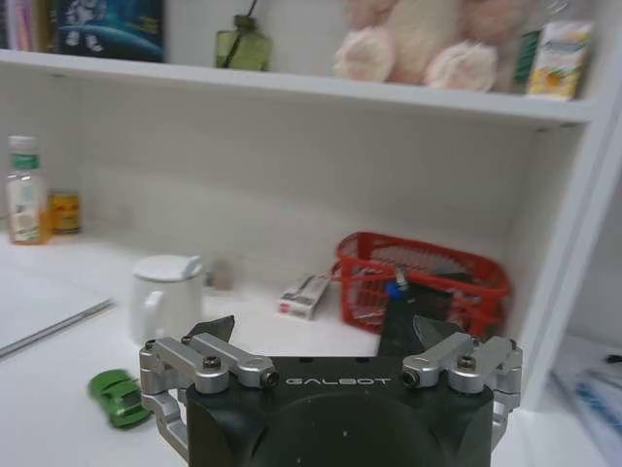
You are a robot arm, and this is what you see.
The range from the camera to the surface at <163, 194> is 85.3 cm.
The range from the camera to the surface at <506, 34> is 48.5 cm.
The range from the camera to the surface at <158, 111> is 81.0 cm.
